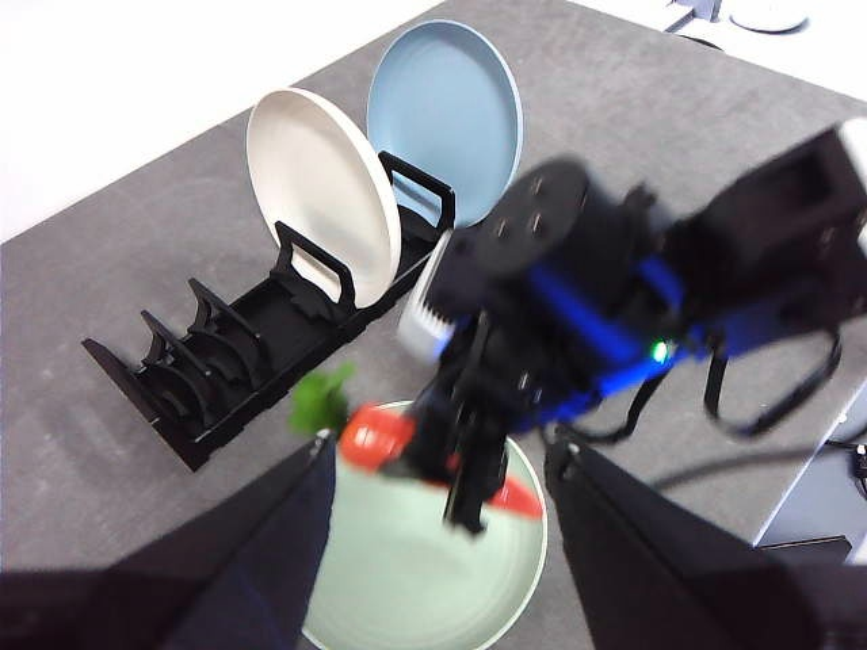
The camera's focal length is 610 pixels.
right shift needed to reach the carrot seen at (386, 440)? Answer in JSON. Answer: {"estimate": false}
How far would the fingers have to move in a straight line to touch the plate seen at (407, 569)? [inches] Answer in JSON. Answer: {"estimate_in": 13.7}
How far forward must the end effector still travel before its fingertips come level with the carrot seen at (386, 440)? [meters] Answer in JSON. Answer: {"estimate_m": 0.136}
